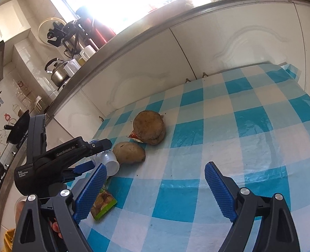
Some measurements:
As for the spot at [128, 31] and the blue-and-white checked cloth near [221, 136], the farther away is the spot at [128, 31].
The potato near [129, 153] and the spot at [222, 73] sit about 298 millimeters from each other.
Measured from the camera, the bottle near [107, 161] is 196 millimeters away.
Between the kettle near [58, 72] and the potato near [129, 153], the one lying at greater depth is the kettle.
